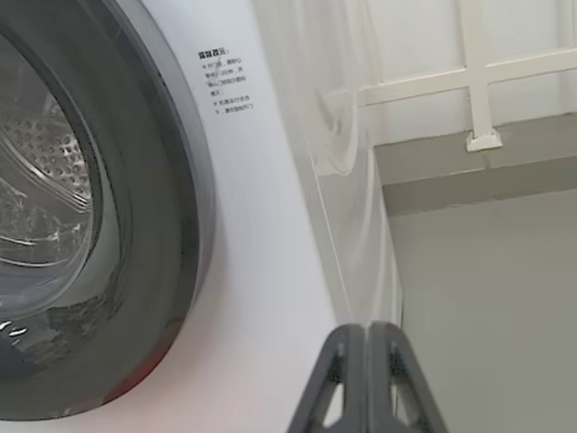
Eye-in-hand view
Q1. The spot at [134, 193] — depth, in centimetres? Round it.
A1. 50 centimetres

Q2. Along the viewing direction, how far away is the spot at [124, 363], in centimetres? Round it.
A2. 57 centimetres

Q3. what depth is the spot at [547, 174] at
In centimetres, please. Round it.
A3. 130 centimetres

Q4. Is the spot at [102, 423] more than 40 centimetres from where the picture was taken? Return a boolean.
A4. true

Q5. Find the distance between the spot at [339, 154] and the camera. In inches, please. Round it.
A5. 27 inches

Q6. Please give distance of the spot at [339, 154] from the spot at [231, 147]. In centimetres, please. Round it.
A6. 21 centimetres

